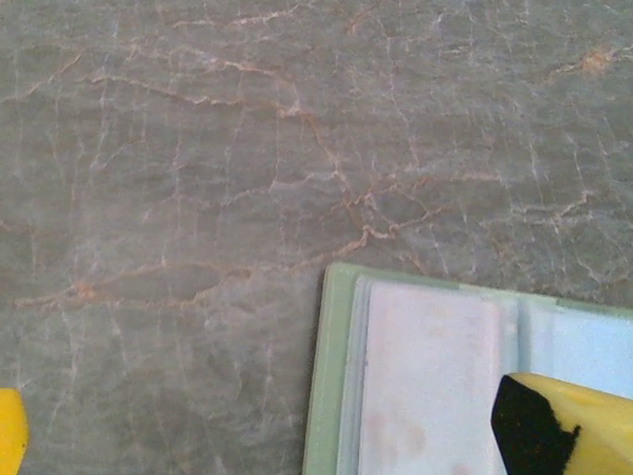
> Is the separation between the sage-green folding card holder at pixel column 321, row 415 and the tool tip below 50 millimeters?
No
